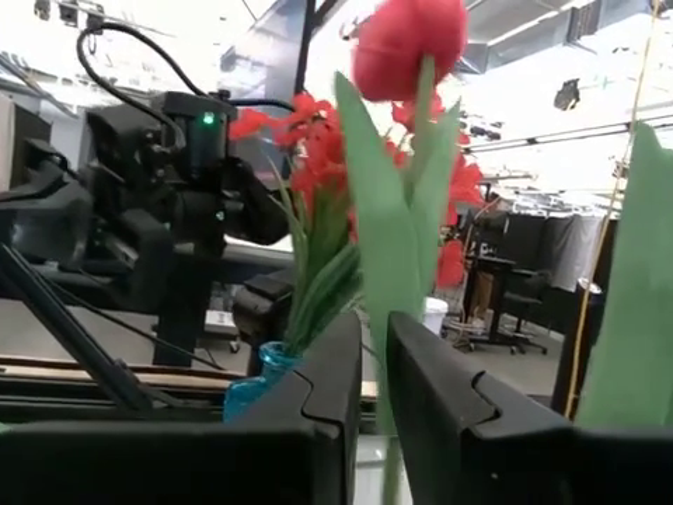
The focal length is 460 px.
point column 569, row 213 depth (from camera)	14.0 ft.
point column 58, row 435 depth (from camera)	0.1 ft.
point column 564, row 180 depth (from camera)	14.2 ft.
